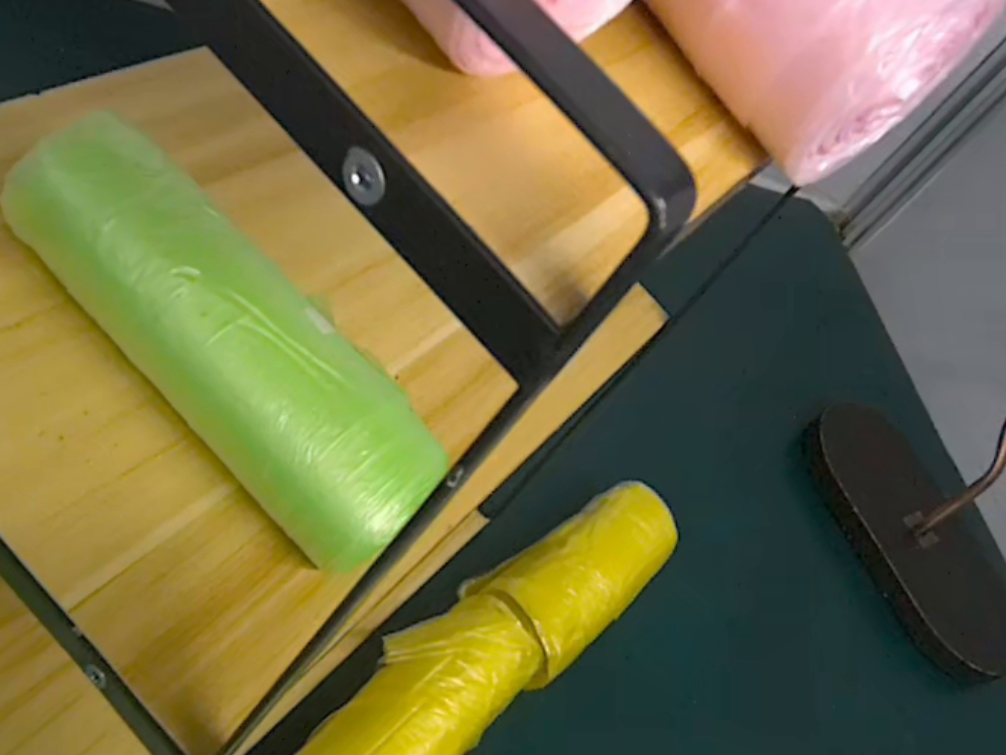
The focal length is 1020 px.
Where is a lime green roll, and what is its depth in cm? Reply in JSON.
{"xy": [311, 423], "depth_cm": 28.0}
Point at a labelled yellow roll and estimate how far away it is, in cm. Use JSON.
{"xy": [382, 752], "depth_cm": 42.7}
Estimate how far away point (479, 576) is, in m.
0.551
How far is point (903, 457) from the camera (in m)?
0.809
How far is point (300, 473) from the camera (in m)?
0.279
